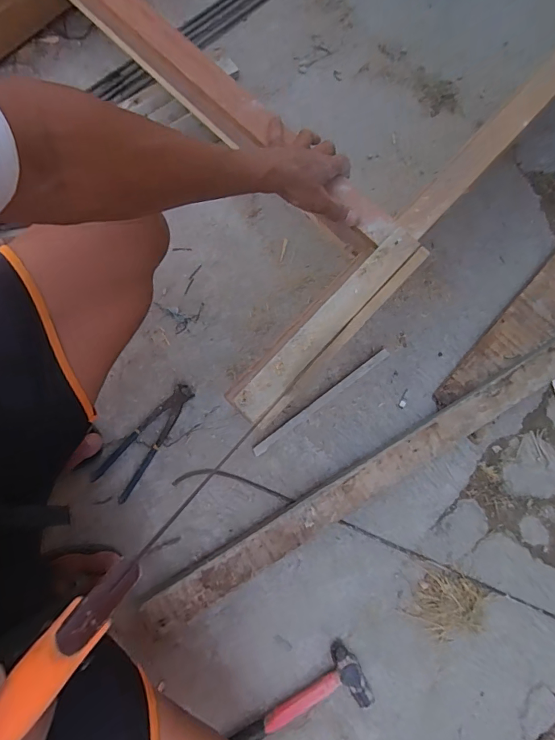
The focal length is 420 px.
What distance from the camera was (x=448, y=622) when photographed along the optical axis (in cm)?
67.4

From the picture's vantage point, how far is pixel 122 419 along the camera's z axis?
707mm

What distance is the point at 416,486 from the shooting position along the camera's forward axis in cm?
71.7

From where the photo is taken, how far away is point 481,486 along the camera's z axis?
28.41 inches

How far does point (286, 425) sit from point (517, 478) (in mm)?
413

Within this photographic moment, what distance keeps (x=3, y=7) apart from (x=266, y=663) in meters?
1.243

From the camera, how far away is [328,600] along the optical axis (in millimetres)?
688

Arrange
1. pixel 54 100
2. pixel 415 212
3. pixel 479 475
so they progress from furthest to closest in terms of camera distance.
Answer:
pixel 479 475 > pixel 415 212 > pixel 54 100

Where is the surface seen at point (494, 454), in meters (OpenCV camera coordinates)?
(0.382, 0.150, 0.732)

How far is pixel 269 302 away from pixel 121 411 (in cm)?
32.4

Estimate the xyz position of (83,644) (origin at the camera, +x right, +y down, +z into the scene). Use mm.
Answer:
(-122, 173, 262)

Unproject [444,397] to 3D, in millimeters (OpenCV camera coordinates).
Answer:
(294, 48, 731)

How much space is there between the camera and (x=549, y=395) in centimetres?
74.8

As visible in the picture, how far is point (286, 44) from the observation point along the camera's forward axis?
86.8 cm

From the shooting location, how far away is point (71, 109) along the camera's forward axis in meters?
0.272

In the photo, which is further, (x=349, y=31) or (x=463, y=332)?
(x=349, y=31)

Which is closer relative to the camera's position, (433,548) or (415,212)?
(415,212)

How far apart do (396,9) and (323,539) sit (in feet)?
3.559

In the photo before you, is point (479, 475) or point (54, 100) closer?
point (54, 100)

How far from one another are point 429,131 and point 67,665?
3.236ft

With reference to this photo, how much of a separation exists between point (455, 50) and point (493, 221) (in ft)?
1.269

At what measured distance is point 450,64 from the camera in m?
0.865

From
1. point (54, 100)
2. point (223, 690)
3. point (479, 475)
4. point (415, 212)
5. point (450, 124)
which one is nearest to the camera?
point (54, 100)
